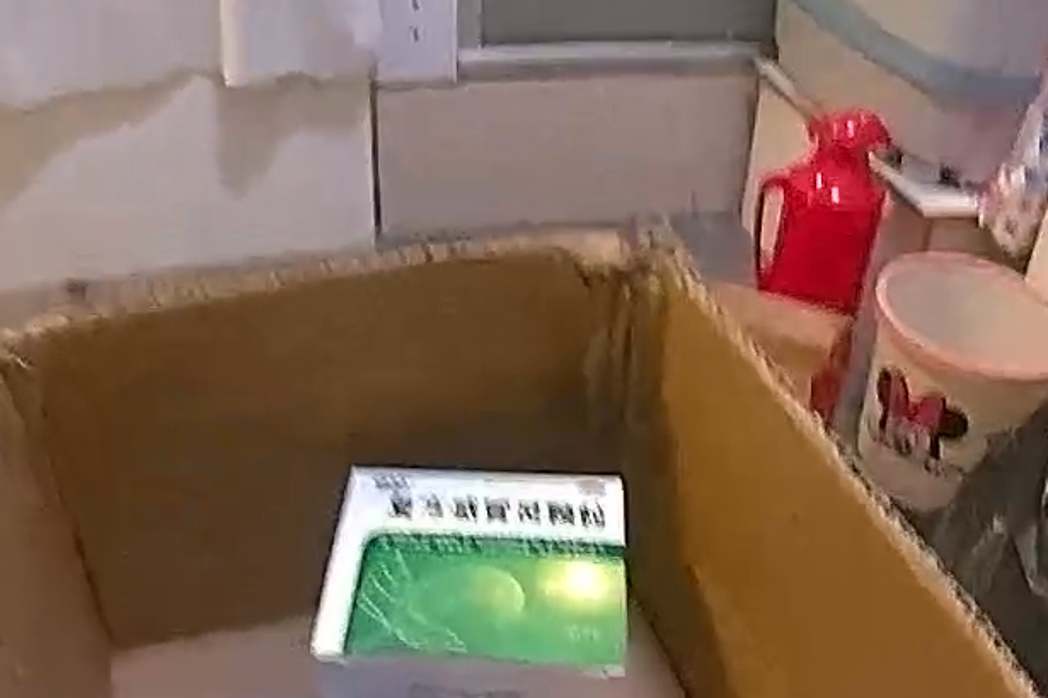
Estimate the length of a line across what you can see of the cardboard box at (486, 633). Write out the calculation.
Physical size ≈ 9.2 cm
Opposite edges: (314, 627), (628, 638)
Size in pixels = √((628 − 314)² + (638 − 627)²) = 314 px
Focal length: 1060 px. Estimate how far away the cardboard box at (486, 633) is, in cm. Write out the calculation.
Distance from the camera = focal length × physical size / size in pixels = 1060 × 9.2 / 314 = 31.1 cm
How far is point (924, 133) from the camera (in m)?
1.123
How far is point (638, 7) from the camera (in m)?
1.444
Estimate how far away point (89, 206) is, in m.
1.411
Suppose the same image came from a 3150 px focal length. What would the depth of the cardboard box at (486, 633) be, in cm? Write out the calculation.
Distance from the camera = focal length × physical size / size in pixels = 3150 × 9.2 / 314 = 92.3 cm
